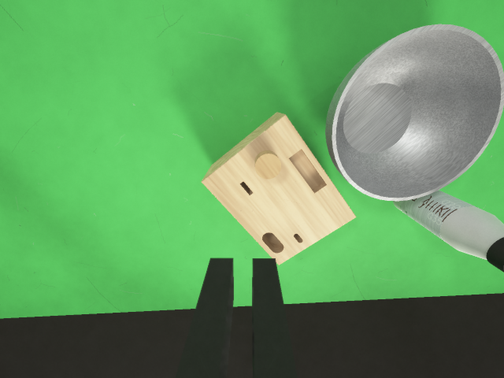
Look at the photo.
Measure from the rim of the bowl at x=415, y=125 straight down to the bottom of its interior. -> 6cm.
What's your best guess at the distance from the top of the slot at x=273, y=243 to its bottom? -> 2cm.
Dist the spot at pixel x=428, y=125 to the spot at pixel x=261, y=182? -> 19cm.
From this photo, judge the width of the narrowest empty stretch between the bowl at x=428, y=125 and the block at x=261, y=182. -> 1cm.
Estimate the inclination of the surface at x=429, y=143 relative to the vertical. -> 36 degrees.
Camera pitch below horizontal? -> 69 degrees.
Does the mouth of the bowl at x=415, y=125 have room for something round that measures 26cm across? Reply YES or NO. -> NO.
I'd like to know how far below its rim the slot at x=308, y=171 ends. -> 1cm.
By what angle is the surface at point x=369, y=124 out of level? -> 0 degrees.
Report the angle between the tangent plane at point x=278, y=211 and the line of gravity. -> 90 degrees.
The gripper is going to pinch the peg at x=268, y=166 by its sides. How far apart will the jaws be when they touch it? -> 2cm.
